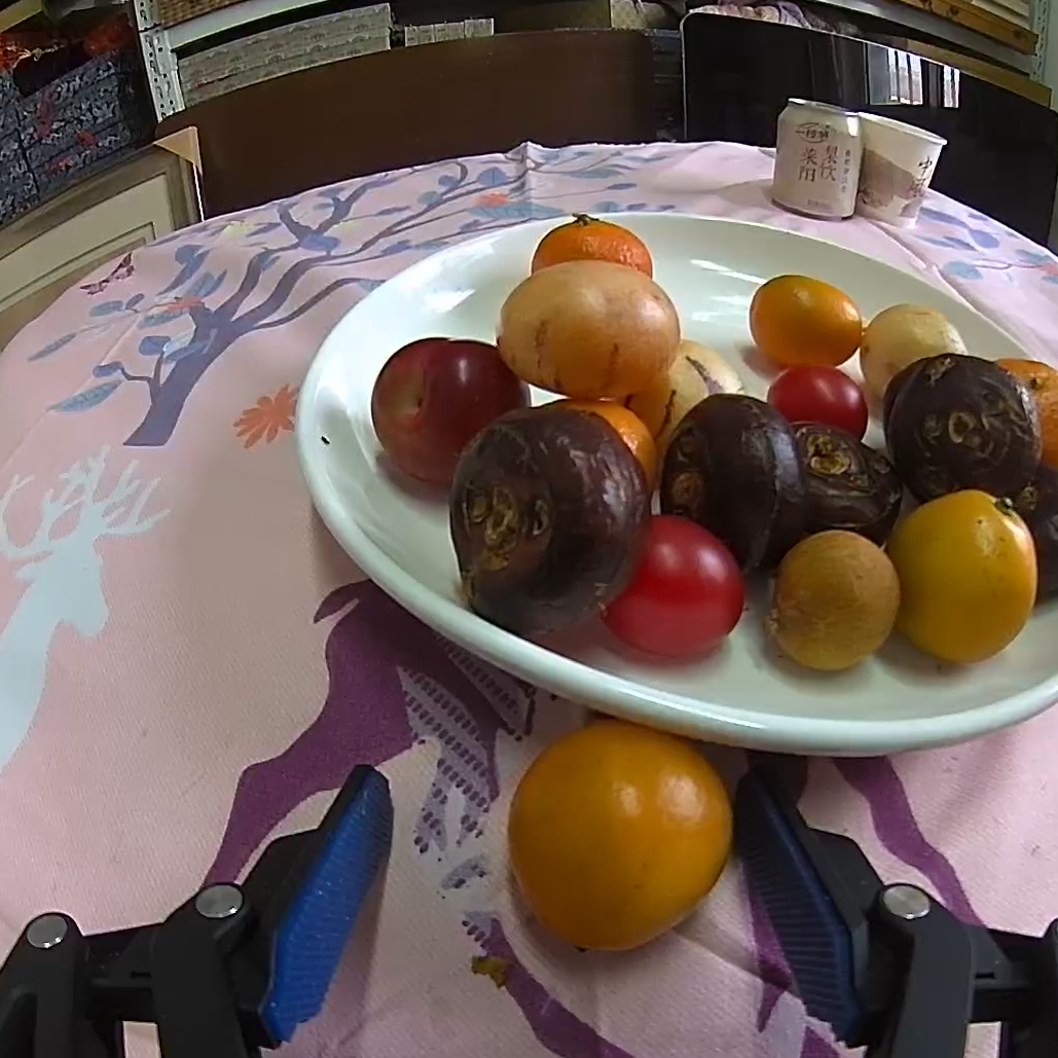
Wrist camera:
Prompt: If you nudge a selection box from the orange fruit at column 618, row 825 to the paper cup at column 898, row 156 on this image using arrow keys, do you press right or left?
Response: right

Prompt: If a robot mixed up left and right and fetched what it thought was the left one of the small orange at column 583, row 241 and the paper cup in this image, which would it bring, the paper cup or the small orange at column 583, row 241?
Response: the paper cup

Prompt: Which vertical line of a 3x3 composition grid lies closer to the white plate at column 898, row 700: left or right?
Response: right

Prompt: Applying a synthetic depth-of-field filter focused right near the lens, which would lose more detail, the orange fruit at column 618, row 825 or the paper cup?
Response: the paper cup

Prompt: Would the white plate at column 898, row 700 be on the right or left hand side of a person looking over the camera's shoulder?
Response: right

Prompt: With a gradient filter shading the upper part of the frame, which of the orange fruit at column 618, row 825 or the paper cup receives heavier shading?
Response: the paper cup

